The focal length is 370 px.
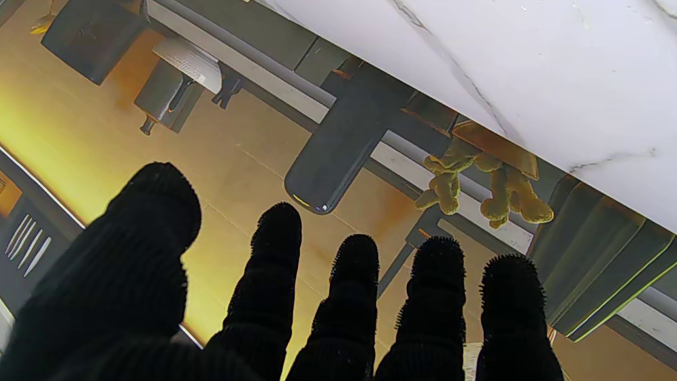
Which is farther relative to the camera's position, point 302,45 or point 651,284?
point 302,45

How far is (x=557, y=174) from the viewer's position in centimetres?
43.8

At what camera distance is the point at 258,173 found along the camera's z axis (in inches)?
21.82

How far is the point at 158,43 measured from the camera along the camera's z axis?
2.058 ft

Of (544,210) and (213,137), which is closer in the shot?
(544,210)

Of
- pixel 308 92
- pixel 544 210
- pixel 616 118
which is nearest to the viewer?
pixel 616 118

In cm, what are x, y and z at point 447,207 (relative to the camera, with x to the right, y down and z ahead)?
(13.8, 2.2, 47.8)

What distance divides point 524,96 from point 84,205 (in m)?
0.675

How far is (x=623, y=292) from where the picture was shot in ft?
1.340

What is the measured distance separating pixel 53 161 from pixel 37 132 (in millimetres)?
74

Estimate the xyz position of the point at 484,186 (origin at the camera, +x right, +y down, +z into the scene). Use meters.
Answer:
(0.181, -0.005, 0.467)

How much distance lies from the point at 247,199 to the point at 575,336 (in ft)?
1.474

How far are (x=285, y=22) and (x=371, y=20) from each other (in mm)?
234

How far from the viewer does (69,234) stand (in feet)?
2.033

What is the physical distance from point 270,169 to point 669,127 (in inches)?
17.32

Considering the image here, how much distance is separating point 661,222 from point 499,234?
153mm

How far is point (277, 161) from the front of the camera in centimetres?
54.9

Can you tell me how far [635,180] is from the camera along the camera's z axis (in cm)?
33.9

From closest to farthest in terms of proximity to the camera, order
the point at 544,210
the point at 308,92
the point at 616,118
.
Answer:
the point at 616,118
the point at 544,210
the point at 308,92

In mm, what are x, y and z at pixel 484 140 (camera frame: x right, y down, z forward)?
(181, -62, 467)

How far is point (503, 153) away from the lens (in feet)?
1.506

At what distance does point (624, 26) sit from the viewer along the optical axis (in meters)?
0.199

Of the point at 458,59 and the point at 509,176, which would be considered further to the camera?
the point at 509,176
